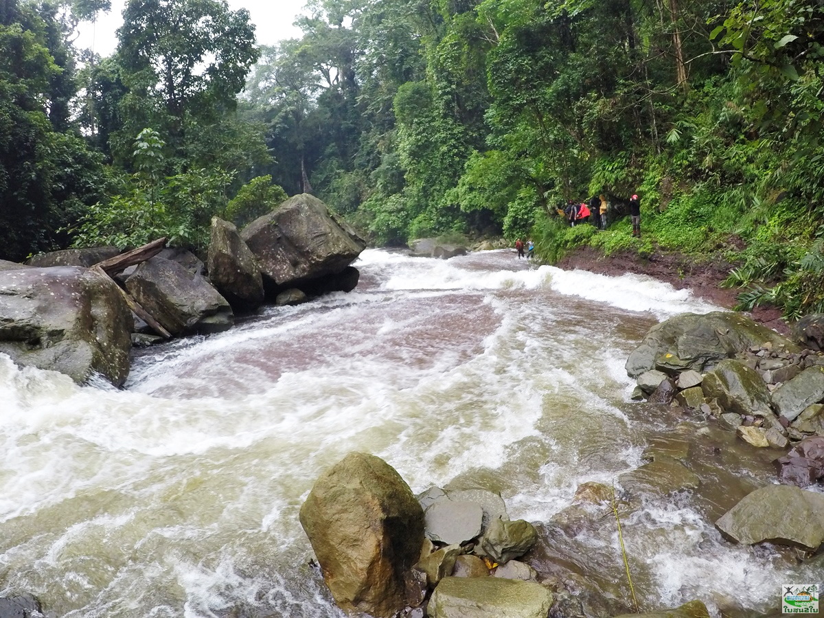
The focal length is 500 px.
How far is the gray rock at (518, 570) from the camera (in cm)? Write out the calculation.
Opposite edges: (495, 568), (537, 573)
True size ≈ 30.0 cm
Apparent size = sqrt((537 - 495)^2 + (573 - 568)^2) = 42 px
Depth = focal length * true size / apparent size = 500 * 30.0 / 42 = 357.1 cm
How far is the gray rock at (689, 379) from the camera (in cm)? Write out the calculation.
Opposite edges: (675, 382), (703, 375)
True size ≈ 35.5 cm
Apparent size = sqrt((703 - 675)^2 + (382 - 375)^2) = 29 px
Depth = focal length * true size / apparent size = 500 * 35.5 / 29 = 612.1 cm
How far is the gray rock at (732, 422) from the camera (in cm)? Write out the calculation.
Opposite edges: (719, 419), (742, 419)
True size ≈ 25.9 cm
Apparent size = 742 - 719 = 23 px
Depth = focal length * true size / apparent size = 500 * 25.9 / 23 = 563.0 cm
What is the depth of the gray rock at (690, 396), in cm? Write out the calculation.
Opposite edges: (675, 397), (704, 397)
True size ≈ 35.5 cm
Apparent size = 704 - 675 = 29 px
Depth = focal length * true size / apparent size = 500 * 35.5 / 29 = 612.1 cm
